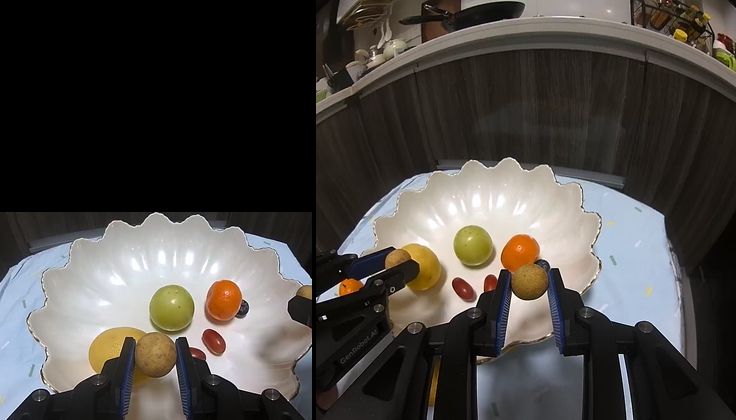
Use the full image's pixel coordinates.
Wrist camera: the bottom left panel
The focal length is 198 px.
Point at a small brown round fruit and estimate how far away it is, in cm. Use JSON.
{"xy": [155, 354], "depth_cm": 10.4}
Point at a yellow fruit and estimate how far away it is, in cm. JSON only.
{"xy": [111, 347], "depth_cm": 14.5}
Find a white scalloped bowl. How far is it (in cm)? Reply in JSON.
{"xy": [125, 267], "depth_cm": 26.7}
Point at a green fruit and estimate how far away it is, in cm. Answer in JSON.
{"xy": [171, 307], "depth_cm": 19.1}
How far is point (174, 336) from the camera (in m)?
0.21
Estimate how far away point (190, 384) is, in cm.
7.5
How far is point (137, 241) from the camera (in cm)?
27.1
